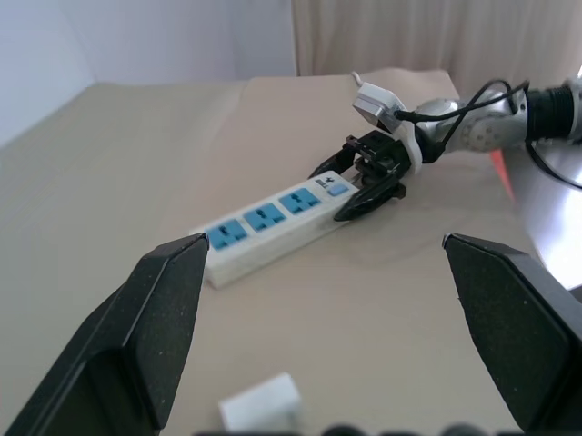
what depth is the surface at (167,328) at
(Unit: centimeters)
Answer:
7.4 centimetres
Find the depth of the surface at (255,400). (Unit: centimeters)
Answer:
21.6 centimetres
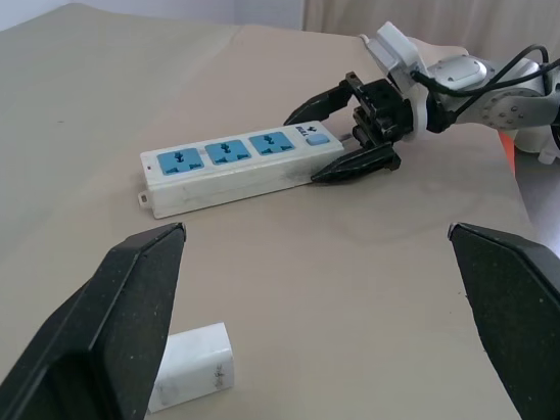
what depth is the surface at (142,363) at
(Unit: centimeters)
Answer:
7.4 centimetres
Find the depth of the surface at (479,26). (Unit: centimeters)
Answer:
132.9 centimetres
